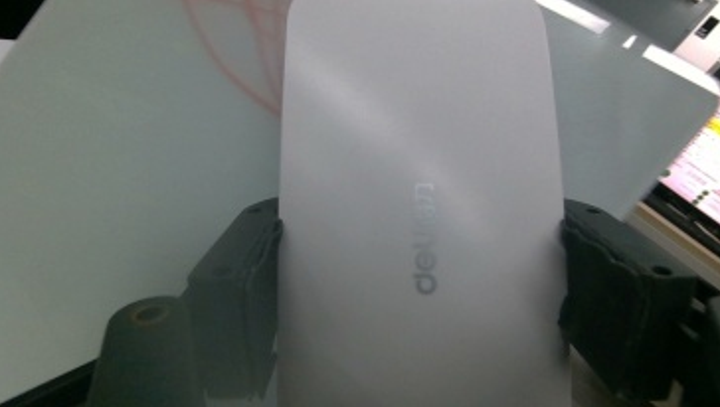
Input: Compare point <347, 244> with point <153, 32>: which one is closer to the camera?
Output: point <347, 244>
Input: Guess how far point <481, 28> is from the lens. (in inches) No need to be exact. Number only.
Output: 4
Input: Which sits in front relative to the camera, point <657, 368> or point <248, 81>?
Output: point <657, 368>
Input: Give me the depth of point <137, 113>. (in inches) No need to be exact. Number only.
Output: 6
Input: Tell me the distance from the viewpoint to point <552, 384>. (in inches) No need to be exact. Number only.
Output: 3
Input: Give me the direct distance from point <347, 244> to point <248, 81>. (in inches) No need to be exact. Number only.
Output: 4
